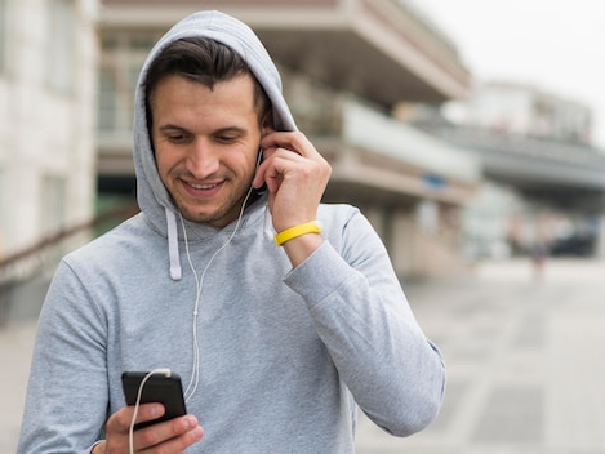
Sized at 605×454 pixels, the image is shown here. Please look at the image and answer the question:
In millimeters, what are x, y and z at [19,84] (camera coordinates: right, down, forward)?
(-4917, -2482, 21160)

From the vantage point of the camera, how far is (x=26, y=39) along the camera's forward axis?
21.3 m

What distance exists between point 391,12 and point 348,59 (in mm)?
2555

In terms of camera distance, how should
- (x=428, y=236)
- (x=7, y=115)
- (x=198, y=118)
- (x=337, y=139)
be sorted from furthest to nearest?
(x=428, y=236) → (x=337, y=139) → (x=7, y=115) → (x=198, y=118)

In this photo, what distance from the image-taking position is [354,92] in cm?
4147

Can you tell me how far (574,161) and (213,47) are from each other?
76.8 meters

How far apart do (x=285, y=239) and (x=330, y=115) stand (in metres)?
27.3

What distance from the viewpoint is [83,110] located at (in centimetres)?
2420

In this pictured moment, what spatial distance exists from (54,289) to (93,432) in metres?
0.26

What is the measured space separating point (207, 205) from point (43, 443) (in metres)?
0.50

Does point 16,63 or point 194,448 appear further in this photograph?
point 16,63

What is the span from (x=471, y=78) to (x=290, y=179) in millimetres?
46746

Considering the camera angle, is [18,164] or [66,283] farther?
[18,164]

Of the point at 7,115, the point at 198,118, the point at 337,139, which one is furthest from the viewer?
the point at 337,139

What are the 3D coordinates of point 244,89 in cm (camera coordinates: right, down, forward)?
(-10, -24, 212)

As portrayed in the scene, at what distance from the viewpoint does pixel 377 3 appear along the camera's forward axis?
30.8 meters

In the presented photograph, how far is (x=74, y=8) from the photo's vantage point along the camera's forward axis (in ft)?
77.5

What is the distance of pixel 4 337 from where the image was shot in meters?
18.8

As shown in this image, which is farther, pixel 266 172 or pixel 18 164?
pixel 18 164

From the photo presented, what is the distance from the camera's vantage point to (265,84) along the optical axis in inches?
84.3

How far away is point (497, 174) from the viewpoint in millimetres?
78117

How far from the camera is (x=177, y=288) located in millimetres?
2152

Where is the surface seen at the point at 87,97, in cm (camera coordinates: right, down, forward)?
(-434, -261, 2446)
